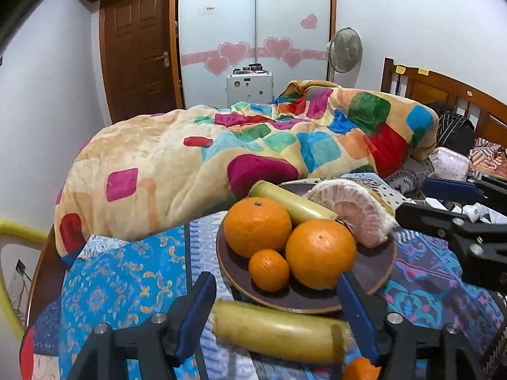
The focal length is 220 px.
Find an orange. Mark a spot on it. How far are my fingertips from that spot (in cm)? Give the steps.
Where the fingertips would meet: pixel (277, 275), depth ≈ 13.1 cm
Orange: pixel (320, 250), depth ≈ 16.9 cm
Ahead = object depth - fingertip depth = 16.9 - 13.1 = 3.8 cm
Right of the fingertips ≈ 3.5 cm
Down from the fingertips ≈ -1.0 cm
Total distance = √(ahead² + right² + down²) = √(3.8² + 3.5² + (-1.0)²) = 5.3 cm
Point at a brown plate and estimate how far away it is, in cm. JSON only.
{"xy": [373, 266], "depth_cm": 19.7}
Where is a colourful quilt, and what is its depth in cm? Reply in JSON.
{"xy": [149, 174], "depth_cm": 41.8}
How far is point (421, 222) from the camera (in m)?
0.115
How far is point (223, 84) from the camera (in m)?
1.623
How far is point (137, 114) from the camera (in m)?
1.891
